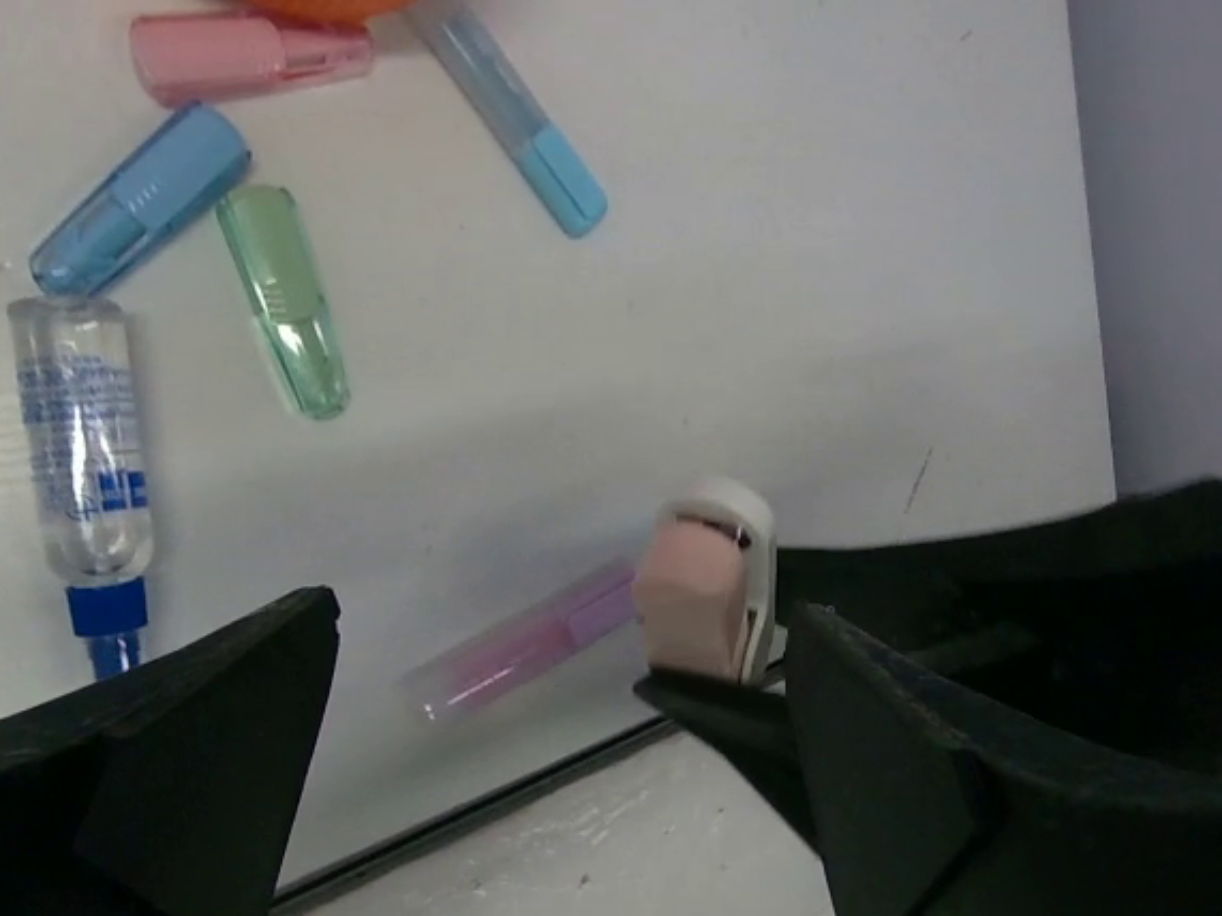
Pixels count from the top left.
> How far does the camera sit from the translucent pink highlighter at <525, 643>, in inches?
14.5 inches
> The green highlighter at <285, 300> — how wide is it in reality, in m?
0.026 metres
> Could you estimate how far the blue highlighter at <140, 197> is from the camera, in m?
0.276 metres
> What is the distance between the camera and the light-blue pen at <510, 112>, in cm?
34.7 centimetres
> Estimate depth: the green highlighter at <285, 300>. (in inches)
11.9 inches
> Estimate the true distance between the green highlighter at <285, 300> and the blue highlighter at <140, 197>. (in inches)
2.2 inches
